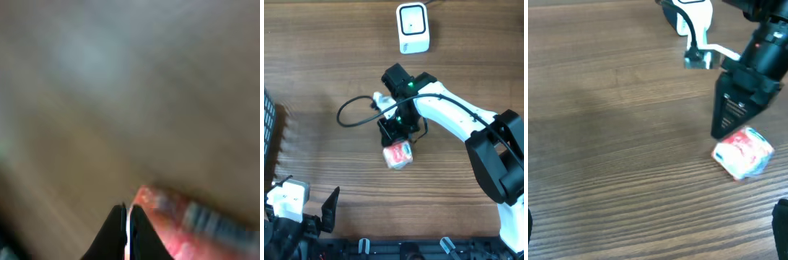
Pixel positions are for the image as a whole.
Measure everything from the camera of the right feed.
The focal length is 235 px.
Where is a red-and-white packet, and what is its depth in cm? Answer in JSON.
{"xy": [744, 153], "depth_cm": 31.2}
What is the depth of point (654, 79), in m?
0.441
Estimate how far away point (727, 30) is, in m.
0.566
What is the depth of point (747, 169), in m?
0.307
